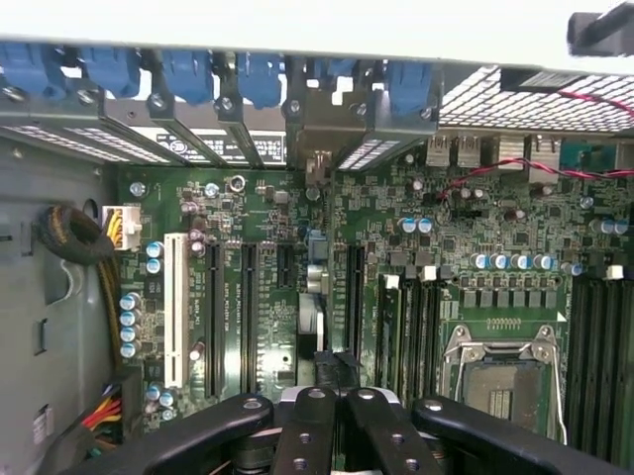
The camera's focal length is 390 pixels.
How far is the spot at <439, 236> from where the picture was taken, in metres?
About 0.235 m
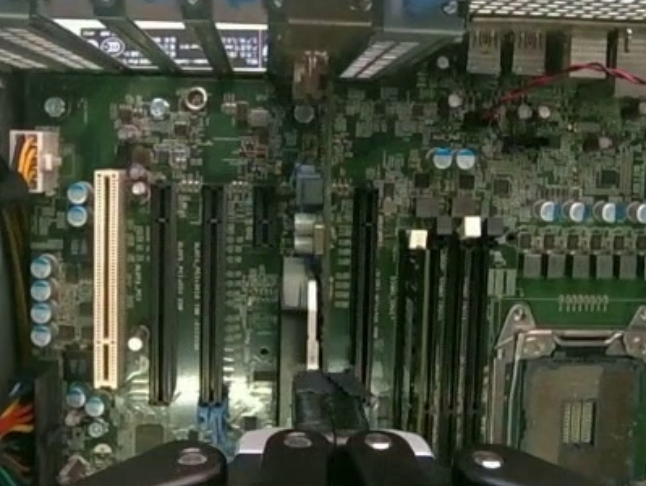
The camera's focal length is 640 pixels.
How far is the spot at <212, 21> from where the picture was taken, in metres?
About 0.149 m
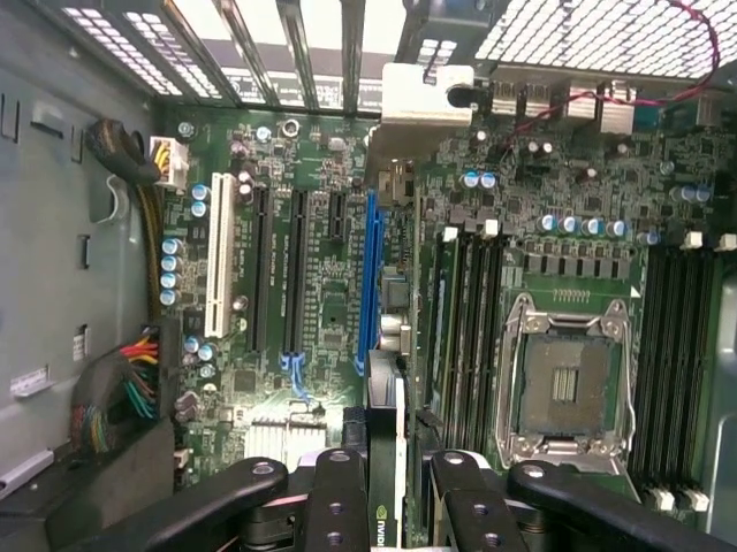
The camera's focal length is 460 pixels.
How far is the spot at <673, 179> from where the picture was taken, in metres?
About 0.259 m
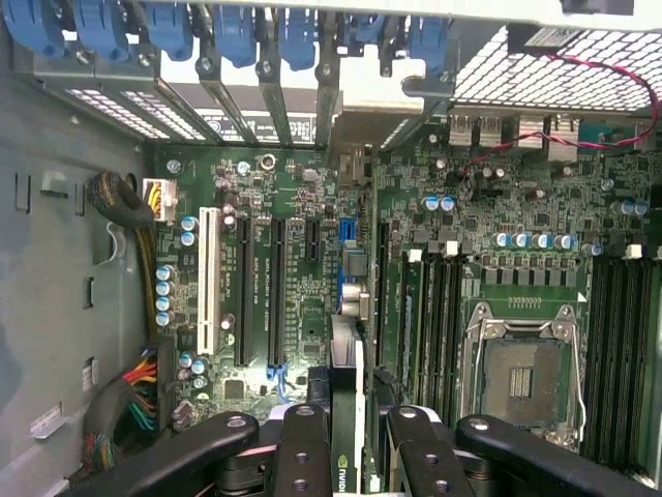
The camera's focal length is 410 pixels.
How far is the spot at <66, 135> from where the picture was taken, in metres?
About 0.167 m
